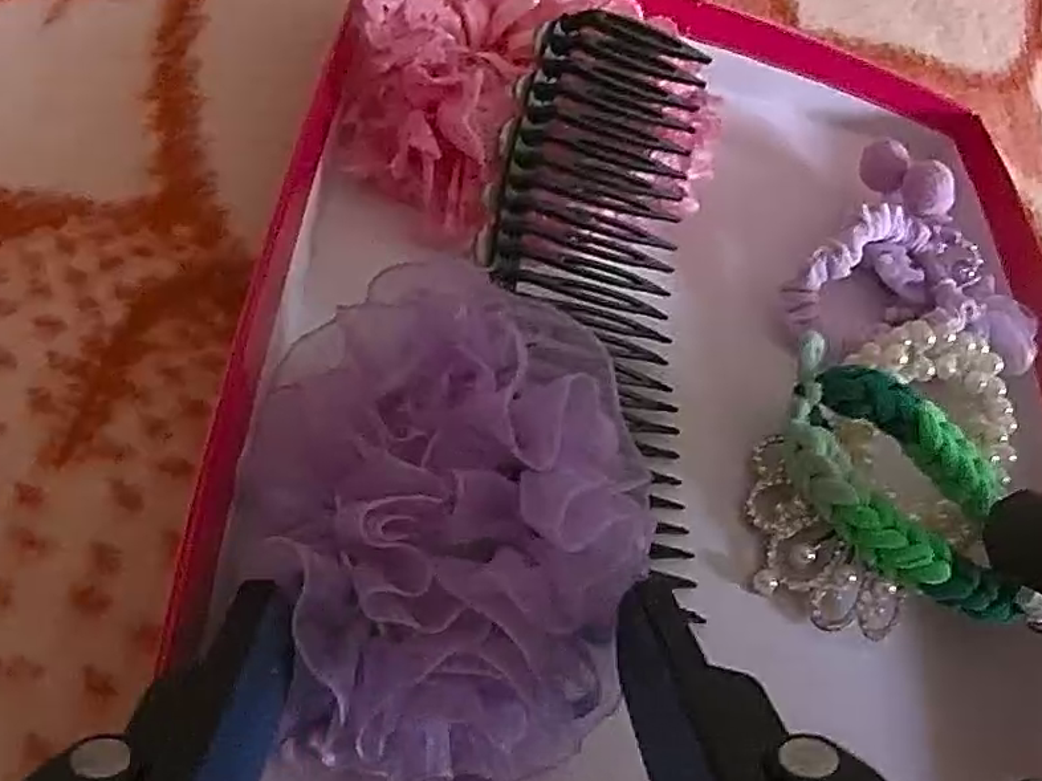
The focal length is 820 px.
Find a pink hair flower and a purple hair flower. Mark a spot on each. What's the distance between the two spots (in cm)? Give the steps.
Pink hair flower: at (440, 108), depth ~ 17.0 cm
Purple hair flower: at (460, 512), depth ~ 11.3 cm
Offset in the image plane ~ 7.8 cm
Depth offset = 17.0 - 11.3 = 5.7 cm
Total distance = sqrt(offset in the image plane**2 + depth offset**2) = sqrt(7.8**2 + 5.7**2) = 9.7 cm
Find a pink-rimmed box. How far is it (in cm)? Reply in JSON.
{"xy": [244, 373], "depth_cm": 13.7}
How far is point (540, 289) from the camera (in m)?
0.167
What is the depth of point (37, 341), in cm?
15.7
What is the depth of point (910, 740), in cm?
14.7
